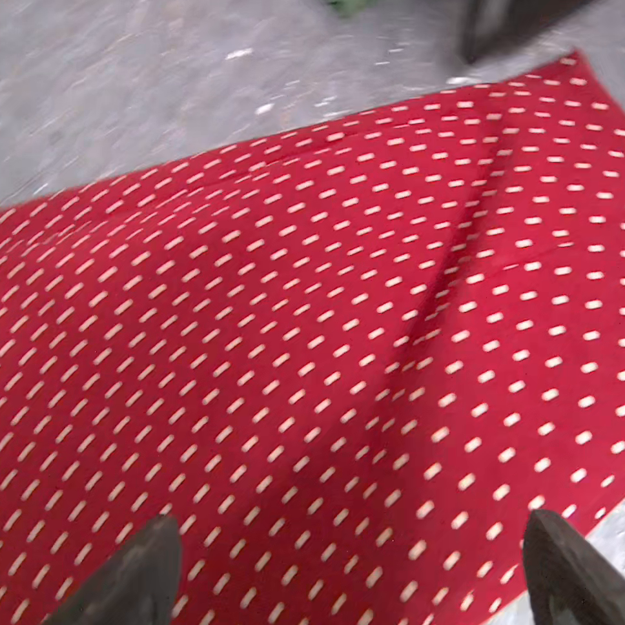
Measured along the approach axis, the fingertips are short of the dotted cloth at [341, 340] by 11.0 centimeters.
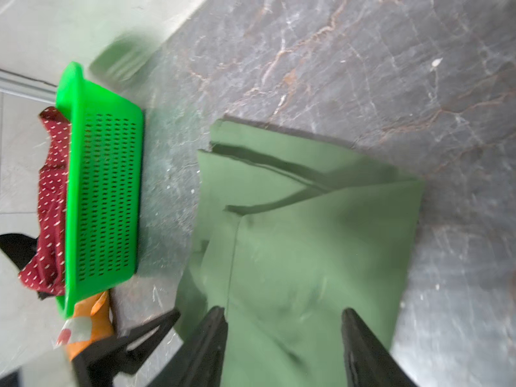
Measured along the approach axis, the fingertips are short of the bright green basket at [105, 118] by 27.9 centimeters.
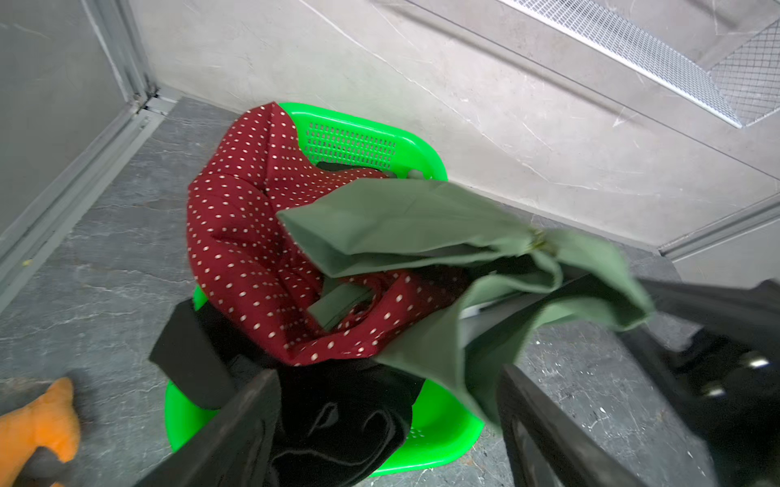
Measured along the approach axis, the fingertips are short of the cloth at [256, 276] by 12.0 centimeters.
